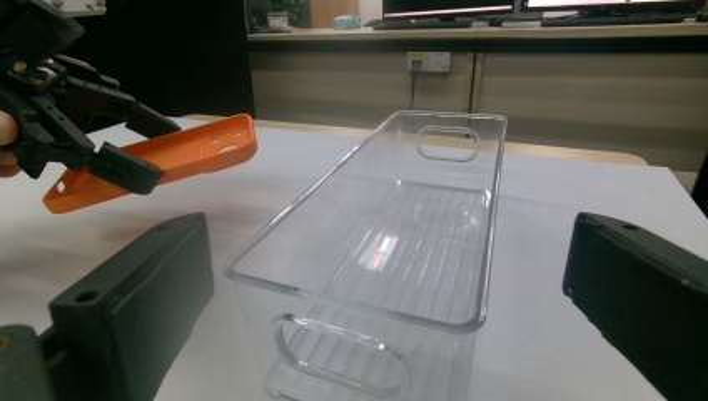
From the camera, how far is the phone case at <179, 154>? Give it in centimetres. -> I'd estimate 30.1 cm.
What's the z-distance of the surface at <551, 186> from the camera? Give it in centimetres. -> Looks like 35.1 cm.
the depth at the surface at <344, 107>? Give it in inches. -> Roughly 64.5 in.
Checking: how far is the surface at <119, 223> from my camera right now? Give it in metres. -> Its depth is about 0.329 m.
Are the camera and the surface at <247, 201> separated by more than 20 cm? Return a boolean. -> True
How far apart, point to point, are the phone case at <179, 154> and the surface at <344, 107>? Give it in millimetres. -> Looks like 1394 mm.
